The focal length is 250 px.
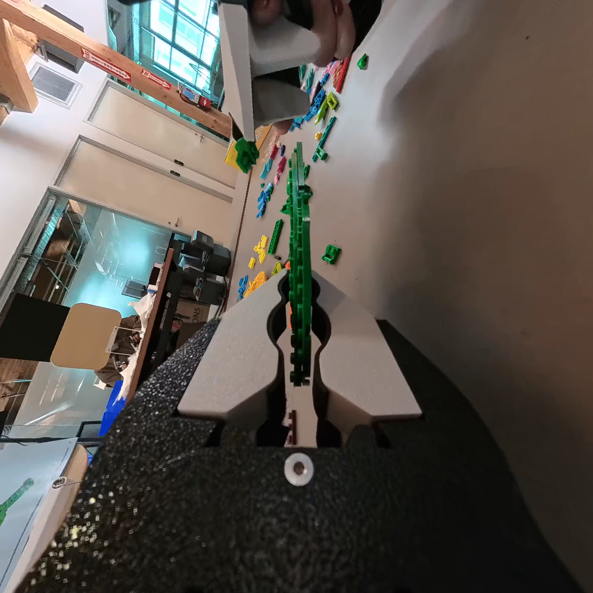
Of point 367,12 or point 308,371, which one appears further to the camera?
point 367,12

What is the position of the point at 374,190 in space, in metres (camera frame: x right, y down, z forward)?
(0.058, -0.078, 0.183)

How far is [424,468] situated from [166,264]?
1.835 metres

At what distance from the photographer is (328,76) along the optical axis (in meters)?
0.317

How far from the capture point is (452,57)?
0.490 ft

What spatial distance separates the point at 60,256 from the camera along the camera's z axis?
321.0 centimetres

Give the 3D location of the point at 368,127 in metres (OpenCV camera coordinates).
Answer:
(0.061, -0.144, 0.211)

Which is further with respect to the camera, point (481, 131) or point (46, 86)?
point (46, 86)

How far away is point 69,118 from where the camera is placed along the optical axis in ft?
11.660

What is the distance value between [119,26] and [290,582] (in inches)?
250.04

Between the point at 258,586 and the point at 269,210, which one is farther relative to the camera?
the point at 269,210

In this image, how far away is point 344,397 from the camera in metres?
0.067

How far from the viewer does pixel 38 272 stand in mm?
3069

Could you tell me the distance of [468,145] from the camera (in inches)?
4.98

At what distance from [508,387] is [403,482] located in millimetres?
69

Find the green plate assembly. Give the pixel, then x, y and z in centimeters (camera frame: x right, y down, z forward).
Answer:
(300, 256), at (0.1, -1.7, 10.5)

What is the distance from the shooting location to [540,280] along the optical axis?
89 mm

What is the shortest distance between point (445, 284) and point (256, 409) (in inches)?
4.05
